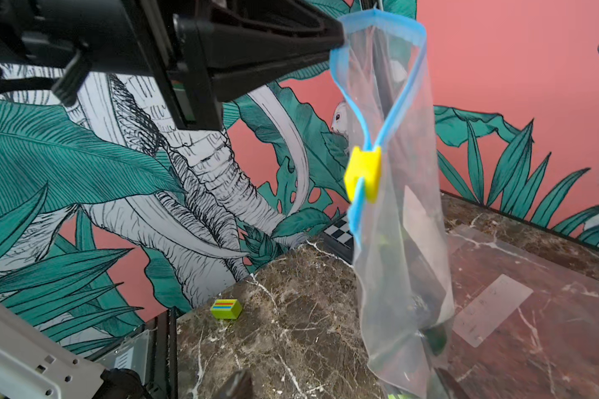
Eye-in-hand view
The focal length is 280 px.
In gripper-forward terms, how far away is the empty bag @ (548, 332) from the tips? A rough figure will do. The empty bag @ (548, 332): 9 inches.
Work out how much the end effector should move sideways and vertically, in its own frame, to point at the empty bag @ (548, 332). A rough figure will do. Move the gripper 12 inches to the right and 9 inches down.
